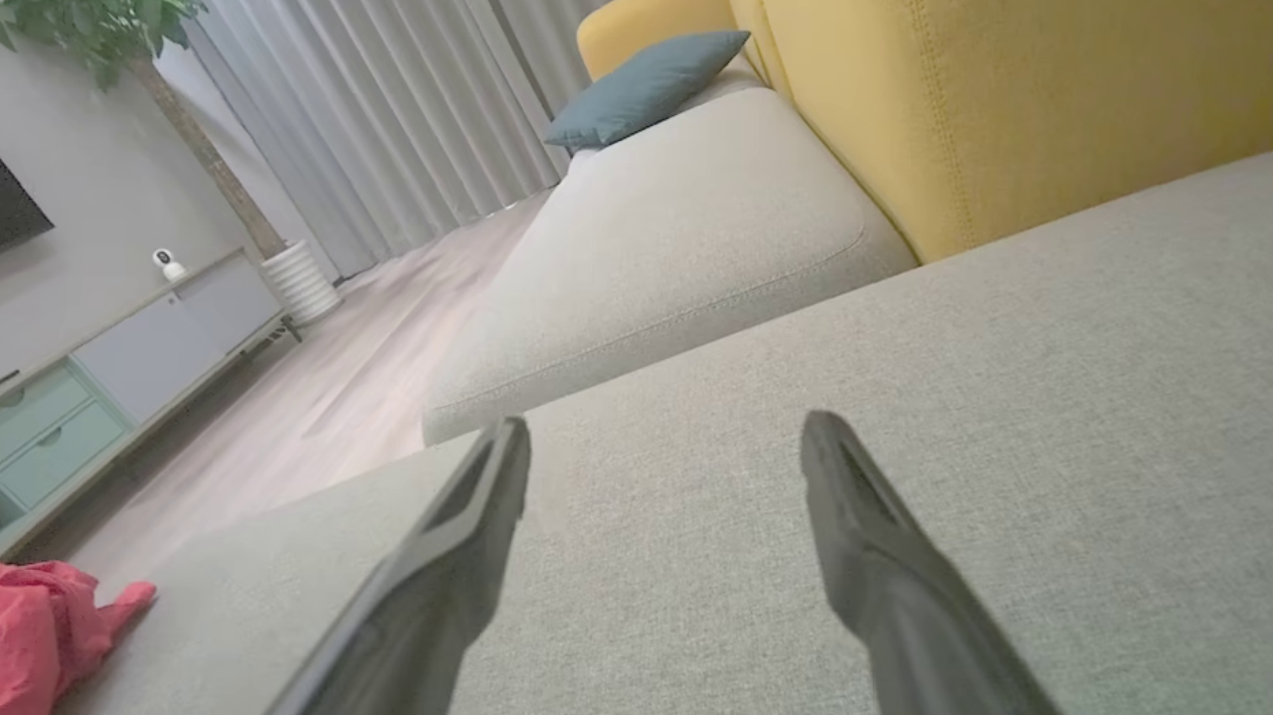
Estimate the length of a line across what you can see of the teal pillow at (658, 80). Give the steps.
True size ≈ 51.4 cm
Opposite edges: (564, 146), (730, 31)
Apparent size = √((730 − 564)² + (146 − 31)²) = 202 px
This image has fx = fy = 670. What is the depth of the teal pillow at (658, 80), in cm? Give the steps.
Distance from the camera = focal length × true size / apparent size = 670 × 51.4 / 202 = 170.5 cm
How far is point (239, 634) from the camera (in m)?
0.417
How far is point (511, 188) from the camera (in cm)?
390.7
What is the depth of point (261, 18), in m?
3.523
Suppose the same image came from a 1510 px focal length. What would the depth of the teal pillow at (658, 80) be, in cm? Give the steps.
Distance from the camera = focal length × true size / apparent size = 1510 × 51.4 / 202 = 384.2 cm
